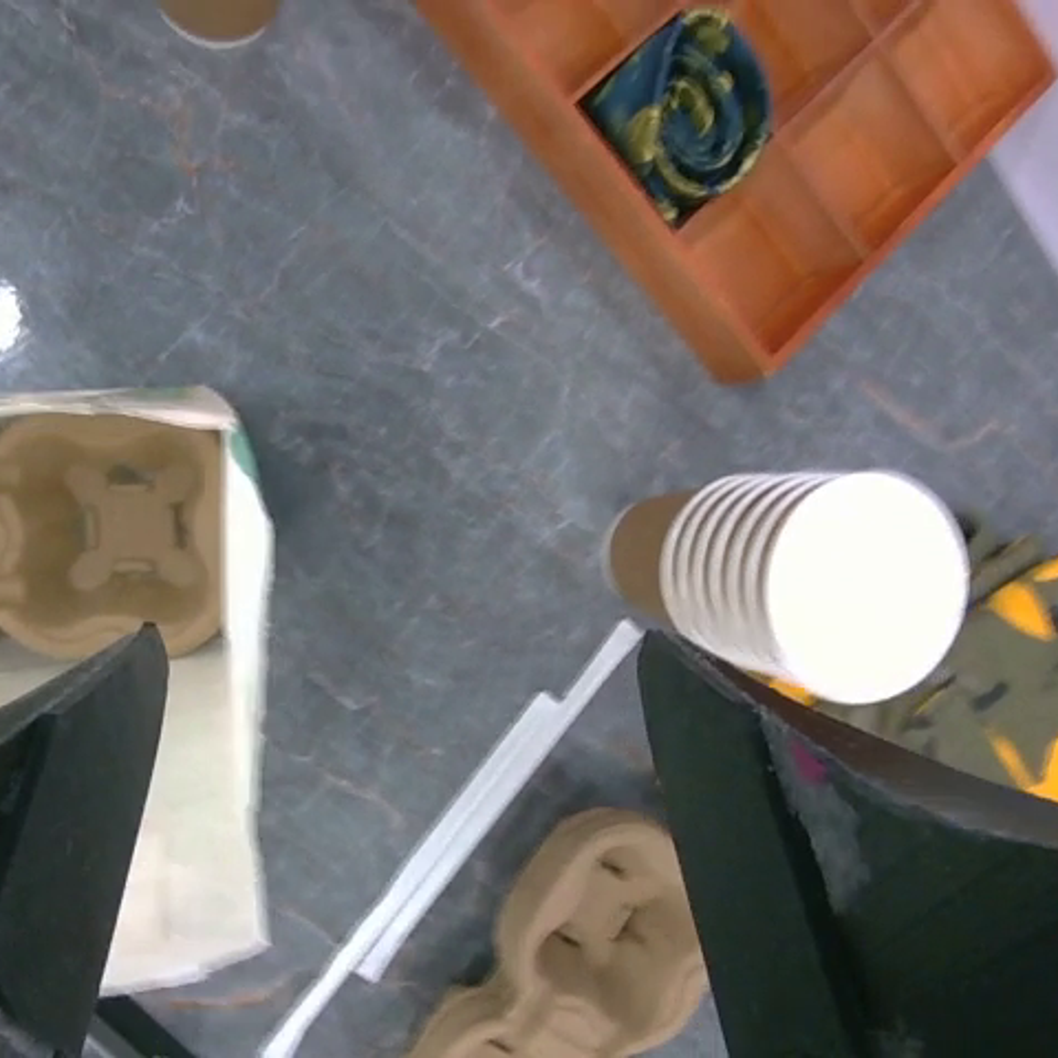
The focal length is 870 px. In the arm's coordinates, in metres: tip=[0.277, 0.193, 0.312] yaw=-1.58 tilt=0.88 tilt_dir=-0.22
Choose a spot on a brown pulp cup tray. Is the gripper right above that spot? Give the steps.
Brown pulp cup tray: pixel (67, 534)
Where the gripper would land: (259, 564)
Offset right in the image ≈ -0.087 m
Offset up in the image ≈ 0.016 m
Image right, in the arm's axes = (cos(yaw), sin(yaw)) = (cos(-1.58), sin(-1.58)) = (-0.009, -1.000)
Image up, in the arm's axes = (-sin(yaw), cos(yaw)) = (1.000, -0.009)
Move = offset right · image right + offset up · image up = -0.087 · (-0.009, -1.000) + 0.016 · (1.000, -0.009) = (0.017, 0.087) m
Target = tip + move = (0.277, 0.193) + (0.017, 0.087) = (0.294, 0.280) m
Length of the move = √(0.017² + 0.087²) = 0.089 m
Lined up (within 0.02 m)? 0.089 ≥ 0.02, so no
